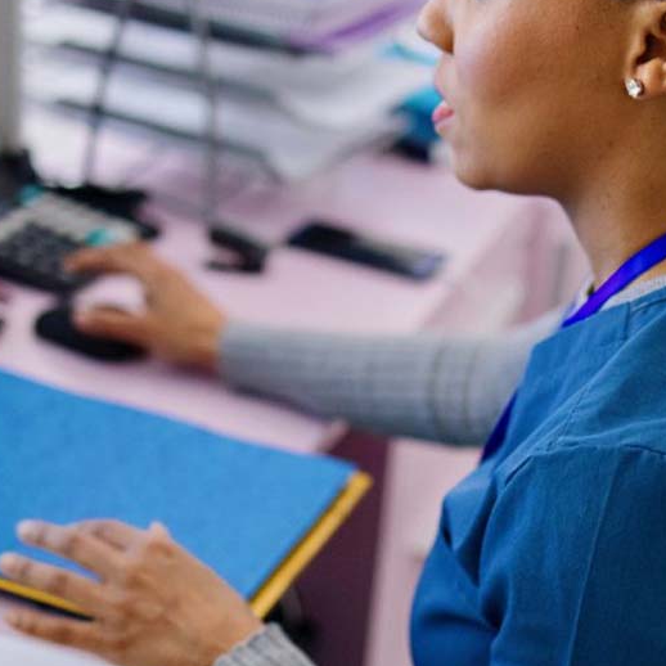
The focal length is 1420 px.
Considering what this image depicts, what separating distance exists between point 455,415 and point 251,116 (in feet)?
1.92

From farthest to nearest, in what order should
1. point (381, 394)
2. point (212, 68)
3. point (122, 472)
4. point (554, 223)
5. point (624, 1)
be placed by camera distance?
point (554, 223) > point (212, 68) > point (381, 394) > point (122, 472) > point (624, 1)

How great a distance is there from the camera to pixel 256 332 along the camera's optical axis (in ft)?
4.50

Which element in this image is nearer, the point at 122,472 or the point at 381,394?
the point at 122,472

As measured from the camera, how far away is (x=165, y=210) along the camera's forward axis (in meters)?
1.72

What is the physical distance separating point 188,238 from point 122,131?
0.59 ft

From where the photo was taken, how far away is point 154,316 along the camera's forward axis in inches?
53.8

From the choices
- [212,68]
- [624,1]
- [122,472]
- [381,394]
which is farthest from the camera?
[212,68]

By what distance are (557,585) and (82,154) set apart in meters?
1.24

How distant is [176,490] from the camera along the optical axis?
1131 mm

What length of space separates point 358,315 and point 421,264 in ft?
0.47

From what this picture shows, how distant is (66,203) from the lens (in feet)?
5.28

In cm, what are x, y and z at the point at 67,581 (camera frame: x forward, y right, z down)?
(94, -18, 17)

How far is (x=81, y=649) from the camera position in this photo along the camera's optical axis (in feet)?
3.08

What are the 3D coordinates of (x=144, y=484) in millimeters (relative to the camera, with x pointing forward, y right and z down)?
(1134, -151, 121)

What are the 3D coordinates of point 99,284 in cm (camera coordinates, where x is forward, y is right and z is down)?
(150, -25, -5)

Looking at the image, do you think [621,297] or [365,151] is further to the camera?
[365,151]

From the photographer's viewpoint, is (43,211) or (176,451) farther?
(43,211)

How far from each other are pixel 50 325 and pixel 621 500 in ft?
2.42

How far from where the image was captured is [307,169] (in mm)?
1693

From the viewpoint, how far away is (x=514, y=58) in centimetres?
89

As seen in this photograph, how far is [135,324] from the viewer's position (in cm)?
136

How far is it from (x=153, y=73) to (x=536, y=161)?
91cm
